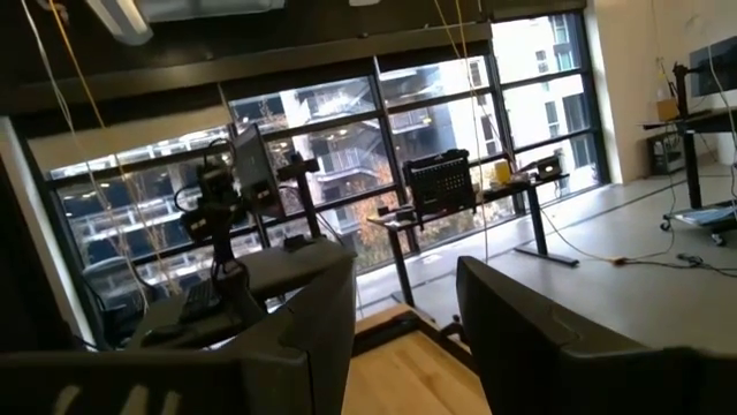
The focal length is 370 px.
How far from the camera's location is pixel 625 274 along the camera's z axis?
9.532ft

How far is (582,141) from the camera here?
5.543m

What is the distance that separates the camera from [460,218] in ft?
15.552

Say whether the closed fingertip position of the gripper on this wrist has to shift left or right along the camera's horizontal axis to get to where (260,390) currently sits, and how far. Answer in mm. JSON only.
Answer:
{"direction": "left", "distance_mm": 23}

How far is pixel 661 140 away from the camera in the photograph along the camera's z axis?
563.5cm

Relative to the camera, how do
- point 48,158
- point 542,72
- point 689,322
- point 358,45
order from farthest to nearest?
point 542,72, point 358,45, point 48,158, point 689,322

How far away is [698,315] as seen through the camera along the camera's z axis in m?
2.208

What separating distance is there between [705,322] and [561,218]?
2570 mm

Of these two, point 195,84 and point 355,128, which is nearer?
point 195,84

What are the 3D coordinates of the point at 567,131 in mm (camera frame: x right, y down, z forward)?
(2795, -1103, 5434)

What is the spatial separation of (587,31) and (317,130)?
413.0 cm

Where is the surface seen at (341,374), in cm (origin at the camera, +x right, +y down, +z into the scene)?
(-0.8, 3.8, 8.6)

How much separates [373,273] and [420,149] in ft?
5.330

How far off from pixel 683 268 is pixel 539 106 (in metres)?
3.075

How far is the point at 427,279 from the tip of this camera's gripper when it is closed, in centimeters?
383.1

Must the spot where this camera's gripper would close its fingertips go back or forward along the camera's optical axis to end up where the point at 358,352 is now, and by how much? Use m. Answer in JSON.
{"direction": "forward", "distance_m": 0.826}

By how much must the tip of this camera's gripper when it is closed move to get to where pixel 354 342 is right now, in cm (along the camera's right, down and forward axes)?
(-6.6, 33.1, 85.9)

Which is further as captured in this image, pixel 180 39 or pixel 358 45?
pixel 358 45

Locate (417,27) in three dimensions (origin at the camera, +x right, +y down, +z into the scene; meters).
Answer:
(0.488, -2.094, 4.331)

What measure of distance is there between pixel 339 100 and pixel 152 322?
3328 millimetres

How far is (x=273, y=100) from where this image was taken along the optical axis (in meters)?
3.965

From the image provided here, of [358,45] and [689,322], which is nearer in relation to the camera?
[689,322]

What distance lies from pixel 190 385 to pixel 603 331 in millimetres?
64

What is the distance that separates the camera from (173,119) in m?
3.510

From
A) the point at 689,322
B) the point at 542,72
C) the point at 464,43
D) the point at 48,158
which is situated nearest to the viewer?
the point at 689,322

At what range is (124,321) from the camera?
10.707 ft

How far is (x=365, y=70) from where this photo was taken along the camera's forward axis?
4.243 m
